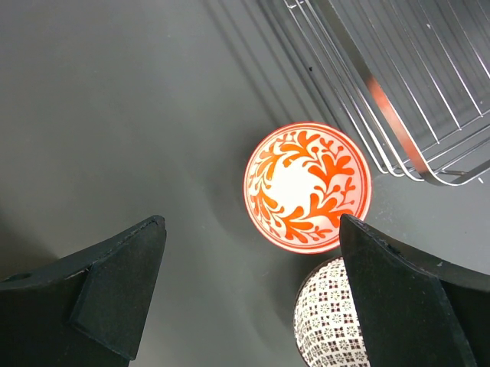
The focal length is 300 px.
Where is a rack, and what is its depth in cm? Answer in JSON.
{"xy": [399, 69], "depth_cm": 33.4}
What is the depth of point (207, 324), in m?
0.309
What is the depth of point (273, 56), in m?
0.322
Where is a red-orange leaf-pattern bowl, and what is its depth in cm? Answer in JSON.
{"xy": [308, 176], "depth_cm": 30.7}
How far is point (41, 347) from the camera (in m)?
0.066
